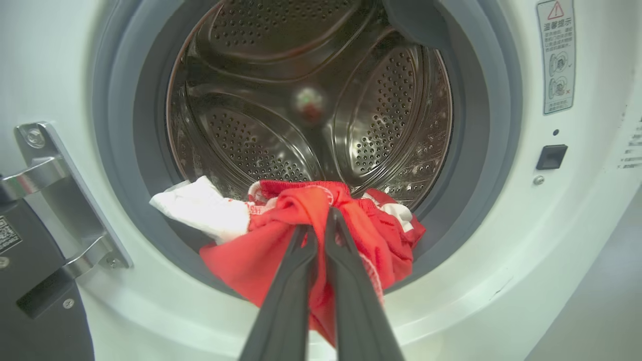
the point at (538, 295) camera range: 25.2 cm
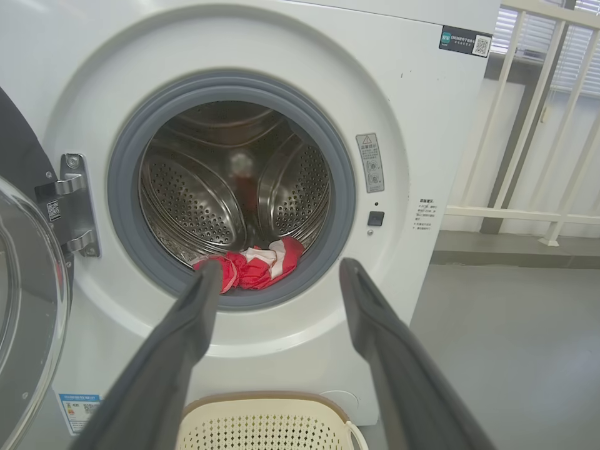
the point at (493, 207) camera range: 149.2 cm
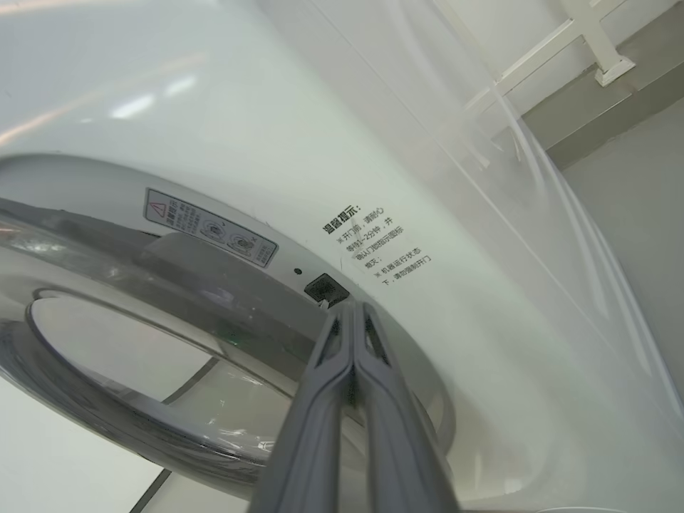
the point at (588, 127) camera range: 72.3 cm
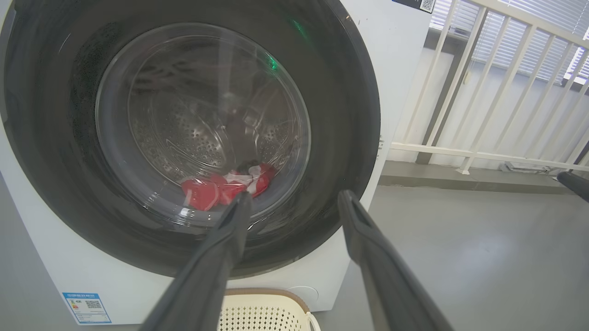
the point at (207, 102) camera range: 36.4 cm
